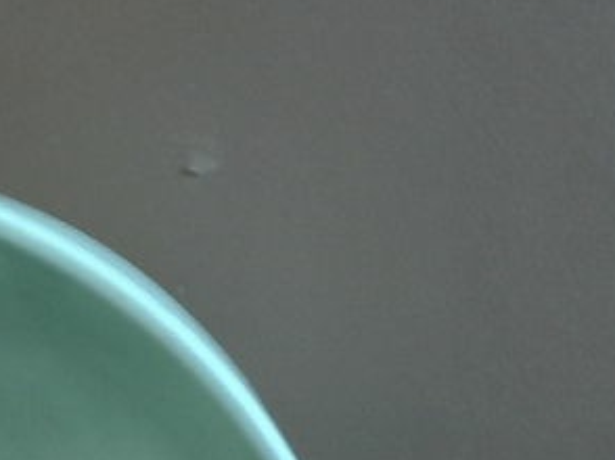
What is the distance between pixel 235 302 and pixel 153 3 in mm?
51

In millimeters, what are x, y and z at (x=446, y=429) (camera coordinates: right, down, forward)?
(23, 33, 167)

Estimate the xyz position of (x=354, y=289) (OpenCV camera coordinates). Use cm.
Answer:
(0.8, 1.0, 16.2)

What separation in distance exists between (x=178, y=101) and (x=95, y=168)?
18mm

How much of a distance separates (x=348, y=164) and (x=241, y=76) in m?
0.022

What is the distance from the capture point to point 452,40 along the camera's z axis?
15.4cm

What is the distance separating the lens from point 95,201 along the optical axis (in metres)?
0.157

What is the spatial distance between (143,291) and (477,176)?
0.187 feet

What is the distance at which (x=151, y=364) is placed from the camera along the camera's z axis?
15.7 cm

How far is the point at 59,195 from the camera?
15.7 cm

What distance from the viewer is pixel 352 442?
0.167 meters

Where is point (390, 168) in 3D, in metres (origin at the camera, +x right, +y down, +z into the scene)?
(0.013, -0.010, 0.158)

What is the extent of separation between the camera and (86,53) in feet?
0.500

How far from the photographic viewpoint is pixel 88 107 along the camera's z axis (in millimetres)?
154

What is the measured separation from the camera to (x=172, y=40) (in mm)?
153

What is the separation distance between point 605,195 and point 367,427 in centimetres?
5.4

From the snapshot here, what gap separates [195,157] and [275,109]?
1.5cm

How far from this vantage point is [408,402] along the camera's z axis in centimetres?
16.6
